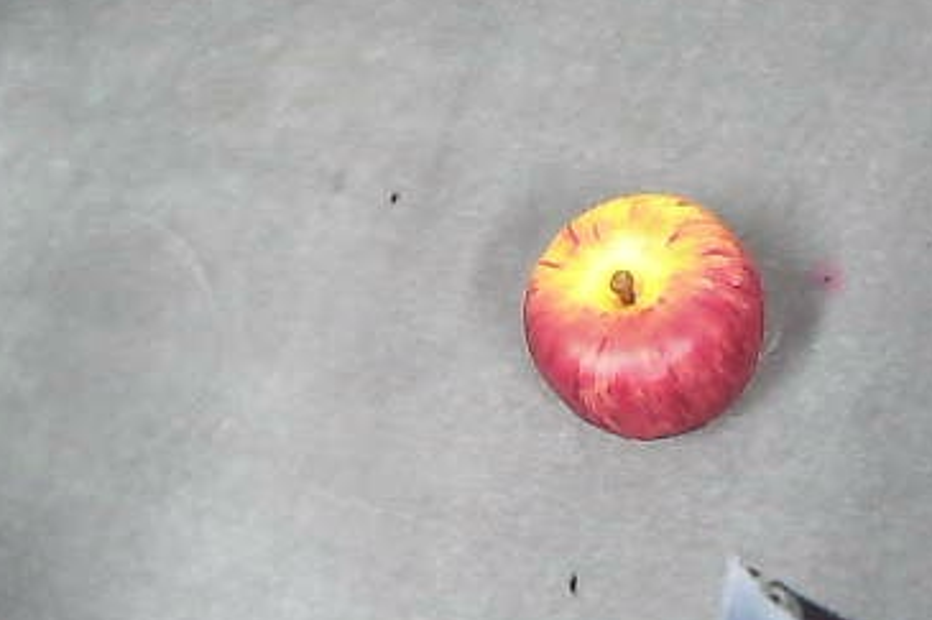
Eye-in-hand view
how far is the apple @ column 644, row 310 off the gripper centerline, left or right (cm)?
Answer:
From here, 8.4 cm right.
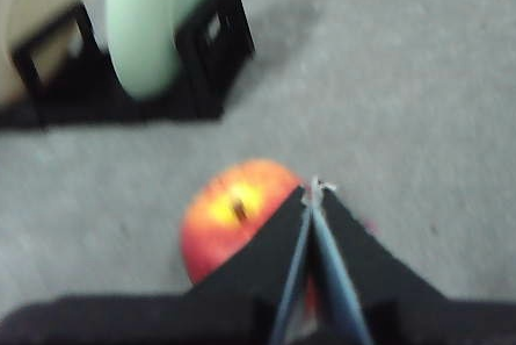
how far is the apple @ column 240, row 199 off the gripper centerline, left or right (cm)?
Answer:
From here, 3.7 cm left.
